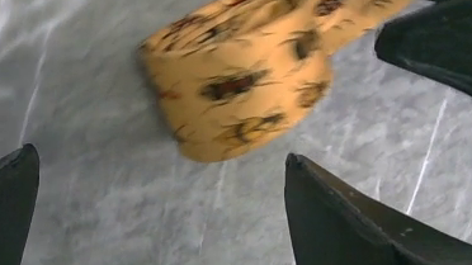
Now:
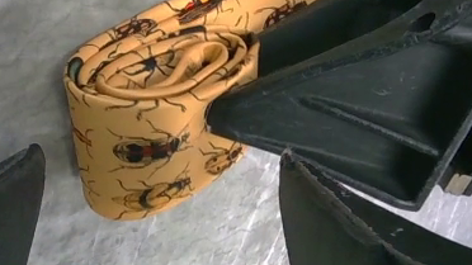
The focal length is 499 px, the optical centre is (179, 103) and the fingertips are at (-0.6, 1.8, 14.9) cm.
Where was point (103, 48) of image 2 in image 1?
[164, 38]
